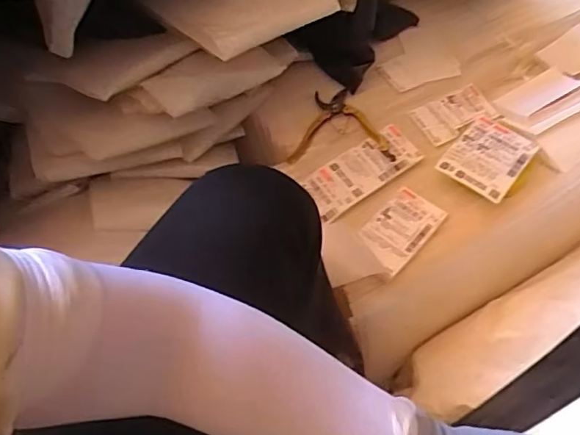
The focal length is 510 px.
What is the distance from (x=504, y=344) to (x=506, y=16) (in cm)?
61.6

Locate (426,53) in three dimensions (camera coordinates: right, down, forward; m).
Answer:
(0.235, -0.283, 0.845)

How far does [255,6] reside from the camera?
630 mm

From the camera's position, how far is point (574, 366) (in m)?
0.53

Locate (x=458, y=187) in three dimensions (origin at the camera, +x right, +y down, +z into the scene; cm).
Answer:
(24.5, -4.4, 71.8)

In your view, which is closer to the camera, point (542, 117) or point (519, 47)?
point (542, 117)

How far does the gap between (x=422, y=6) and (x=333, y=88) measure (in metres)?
0.29

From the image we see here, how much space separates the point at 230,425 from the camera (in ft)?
1.17

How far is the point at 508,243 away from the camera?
664 mm

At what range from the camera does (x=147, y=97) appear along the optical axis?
0.66m

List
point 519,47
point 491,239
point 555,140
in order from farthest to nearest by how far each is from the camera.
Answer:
point 519,47, point 555,140, point 491,239

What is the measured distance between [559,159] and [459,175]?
0.542 ft

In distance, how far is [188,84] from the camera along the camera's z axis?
2.115 ft

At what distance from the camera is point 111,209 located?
72.2 cm

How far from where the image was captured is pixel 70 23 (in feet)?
1.93

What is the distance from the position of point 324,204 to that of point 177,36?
30.2 centimetres

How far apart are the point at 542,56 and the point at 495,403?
0.59m

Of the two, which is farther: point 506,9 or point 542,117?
point 506,9

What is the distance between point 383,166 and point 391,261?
151 millimetres

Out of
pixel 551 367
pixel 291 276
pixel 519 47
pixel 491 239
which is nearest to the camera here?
pixel 291 276

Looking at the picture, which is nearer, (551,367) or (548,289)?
(551,367)

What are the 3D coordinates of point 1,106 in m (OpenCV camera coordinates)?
(-0.402, -0.159, 0.769)

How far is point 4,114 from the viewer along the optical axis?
777mm
